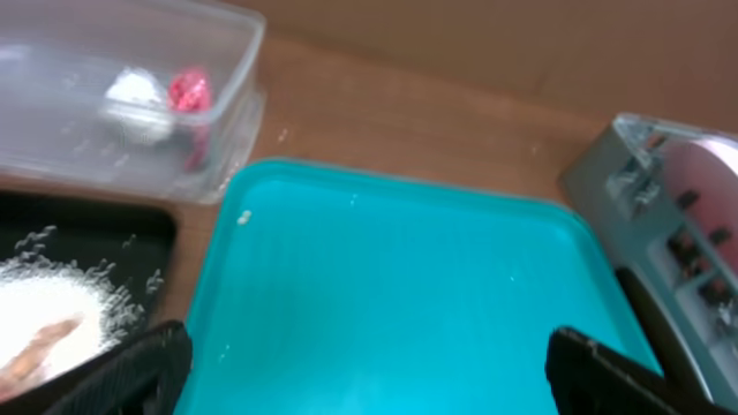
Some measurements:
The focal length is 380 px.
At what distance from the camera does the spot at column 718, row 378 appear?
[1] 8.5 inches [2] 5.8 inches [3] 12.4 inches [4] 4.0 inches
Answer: [3] 12.4 inches
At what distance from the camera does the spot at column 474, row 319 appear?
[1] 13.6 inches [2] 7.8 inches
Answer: [1] 13.6 inches
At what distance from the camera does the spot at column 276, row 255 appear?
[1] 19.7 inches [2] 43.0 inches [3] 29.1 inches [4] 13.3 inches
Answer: [4] 13.3 inches
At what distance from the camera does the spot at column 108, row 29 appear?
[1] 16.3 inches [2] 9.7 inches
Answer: [1] 16.3 inches
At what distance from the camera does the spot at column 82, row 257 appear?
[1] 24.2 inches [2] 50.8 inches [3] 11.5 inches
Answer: [3] 11.5 inches
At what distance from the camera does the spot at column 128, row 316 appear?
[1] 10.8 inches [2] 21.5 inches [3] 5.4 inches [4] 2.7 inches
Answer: [1] 10.8 inches
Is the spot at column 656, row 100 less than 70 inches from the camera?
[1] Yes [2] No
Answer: [1] Yes
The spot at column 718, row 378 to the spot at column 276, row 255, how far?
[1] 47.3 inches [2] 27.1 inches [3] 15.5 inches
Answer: [3] 15.5 inches
